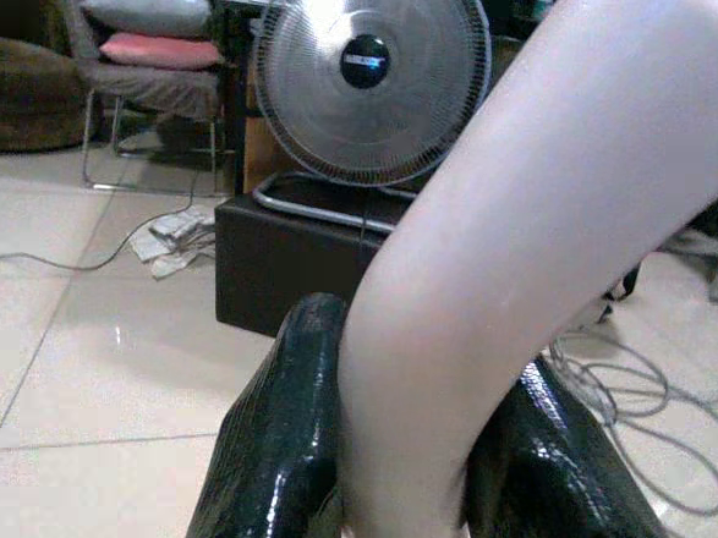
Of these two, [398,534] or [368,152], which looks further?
[368,152]

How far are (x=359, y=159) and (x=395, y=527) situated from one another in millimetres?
890

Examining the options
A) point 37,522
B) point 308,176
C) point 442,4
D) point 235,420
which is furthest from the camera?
point 308,176

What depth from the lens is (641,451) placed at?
947mm

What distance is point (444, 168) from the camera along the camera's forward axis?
0.073m

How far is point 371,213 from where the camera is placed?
3.204 ft

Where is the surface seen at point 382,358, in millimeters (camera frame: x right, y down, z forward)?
(3, 11, 59)

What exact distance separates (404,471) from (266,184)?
1012 mm

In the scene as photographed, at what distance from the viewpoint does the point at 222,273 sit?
103.3 cm

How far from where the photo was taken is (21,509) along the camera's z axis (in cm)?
70.7

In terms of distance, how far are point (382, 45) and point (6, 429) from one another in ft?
2.988

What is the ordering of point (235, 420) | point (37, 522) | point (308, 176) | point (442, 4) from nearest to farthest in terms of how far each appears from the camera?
1. point (235, 420)
2. point (37, 522)
3. point (442, 4)
4. point (308, 176)

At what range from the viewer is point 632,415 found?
1.026 m

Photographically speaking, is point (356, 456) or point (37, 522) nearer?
point (356, 456)

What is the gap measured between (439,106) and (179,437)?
2.414 feet

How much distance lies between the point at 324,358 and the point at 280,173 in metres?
1.080

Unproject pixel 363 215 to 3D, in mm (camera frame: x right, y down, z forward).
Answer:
(9, -104, 965)

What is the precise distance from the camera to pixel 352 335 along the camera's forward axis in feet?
0.207

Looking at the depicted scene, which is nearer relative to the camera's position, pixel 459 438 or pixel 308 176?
pixel 459 438

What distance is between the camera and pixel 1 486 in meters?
0.731

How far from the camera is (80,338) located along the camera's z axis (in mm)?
989

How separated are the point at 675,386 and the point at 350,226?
2.725 feet

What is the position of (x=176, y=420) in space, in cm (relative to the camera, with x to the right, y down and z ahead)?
(-32.0, 26.5, 86.1)
